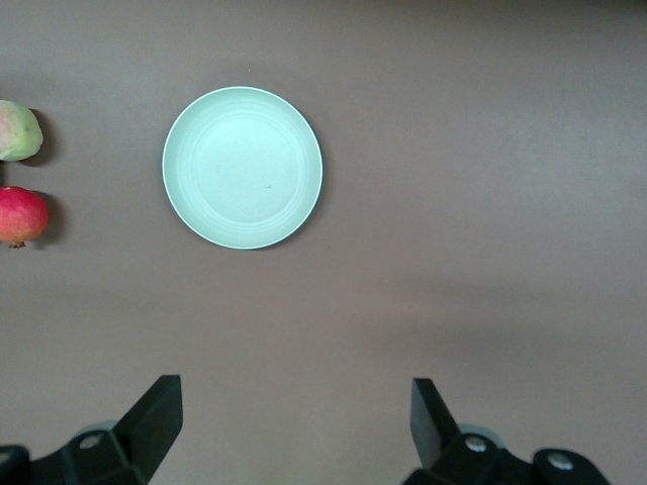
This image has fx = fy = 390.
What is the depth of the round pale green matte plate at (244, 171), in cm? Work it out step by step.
True size ≈ 22.5 cm
Opposite edges: (242, 87), (242, 249)
Apparent size = 249 − 87 = 162 px
Depth = focal length × true size ÷ apparent size = 390 × 22.5 ÷ 162 = 54.2 cm
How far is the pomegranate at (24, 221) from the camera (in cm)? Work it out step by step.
True size ≈ 7.9 cm
Opposite edges: (24, 189), (24, 245)
Apparent size = 245 − 189 = 56 px
Depth = focal length × true size ÷ apparent size = 390 × 7.9 ÷ 56 = 55.0 cm
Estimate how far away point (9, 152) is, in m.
0.518
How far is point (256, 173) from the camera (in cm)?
56.6
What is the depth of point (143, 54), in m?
0.548
